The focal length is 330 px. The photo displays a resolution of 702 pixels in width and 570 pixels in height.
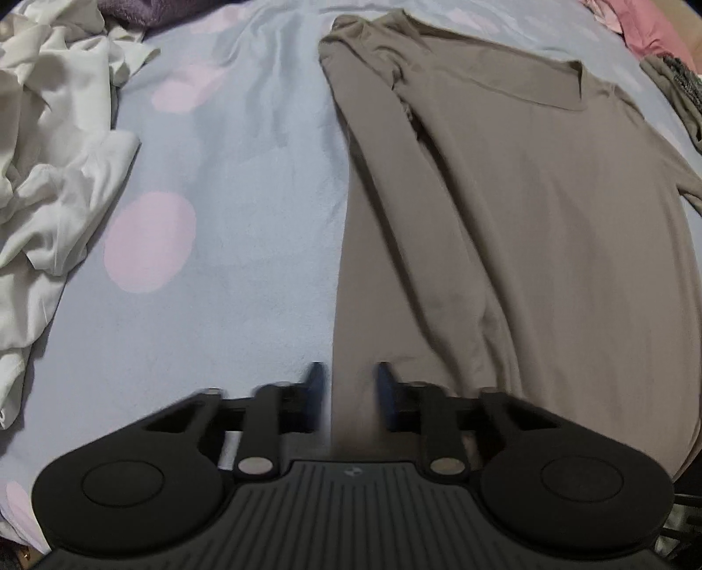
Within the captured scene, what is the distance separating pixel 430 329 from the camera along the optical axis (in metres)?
0.17

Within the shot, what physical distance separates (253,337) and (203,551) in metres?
0.14

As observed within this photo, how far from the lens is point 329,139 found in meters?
0.21

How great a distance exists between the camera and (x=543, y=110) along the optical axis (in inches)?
9.40

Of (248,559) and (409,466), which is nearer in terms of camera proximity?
(248,559)

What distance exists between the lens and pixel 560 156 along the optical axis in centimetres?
22.1

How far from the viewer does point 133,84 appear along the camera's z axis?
226 millimetres

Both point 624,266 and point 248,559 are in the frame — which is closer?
point 248,559

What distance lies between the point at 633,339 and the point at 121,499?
29.8cm

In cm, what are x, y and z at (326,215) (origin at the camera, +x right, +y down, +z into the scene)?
(-1.7, -4.5, 19.1)

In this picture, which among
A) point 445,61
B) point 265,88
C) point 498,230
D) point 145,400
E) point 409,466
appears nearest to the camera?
point 409,466

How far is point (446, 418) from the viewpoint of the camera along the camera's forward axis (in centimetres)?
8.0

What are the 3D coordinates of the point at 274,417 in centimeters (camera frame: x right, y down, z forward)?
(-2.1, 3.3, 7.9)

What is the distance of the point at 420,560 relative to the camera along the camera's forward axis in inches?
1.42

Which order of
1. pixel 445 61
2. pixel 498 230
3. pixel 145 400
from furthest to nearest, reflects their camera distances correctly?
pixel 445 61 > pixel 498 230 > pixel 145 400

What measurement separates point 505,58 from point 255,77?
0.27m

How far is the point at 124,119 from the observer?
21.1cm

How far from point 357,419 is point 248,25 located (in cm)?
38.1

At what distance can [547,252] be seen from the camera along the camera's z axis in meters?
0.19

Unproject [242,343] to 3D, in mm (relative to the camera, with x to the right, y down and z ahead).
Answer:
(-60, 29, 168)

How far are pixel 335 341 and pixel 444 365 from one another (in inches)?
2.39

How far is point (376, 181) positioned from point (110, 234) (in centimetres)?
18.6
